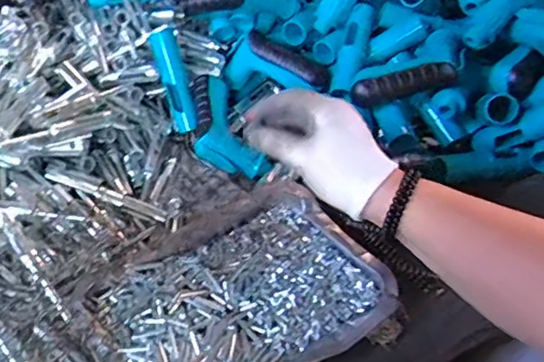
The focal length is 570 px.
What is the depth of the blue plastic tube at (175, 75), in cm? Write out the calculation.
Endpoints: (160, 30), (190, 132)
Physical span ~ 12.3 cm
Apparent span = sqrt((190 - 160)**2 + (132 - 30)**2) = 106 px
Depth = focal length * physical span / apparent span = 570 * 12.3 / 106 = 66.1 cm
